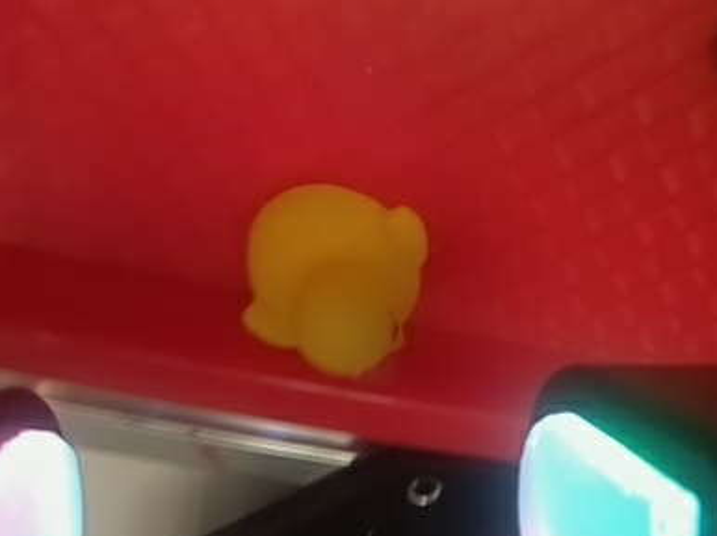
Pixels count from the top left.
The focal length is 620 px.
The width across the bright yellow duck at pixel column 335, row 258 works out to 3.0 centimetres.
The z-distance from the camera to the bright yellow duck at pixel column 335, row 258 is 10.1 centimetres.
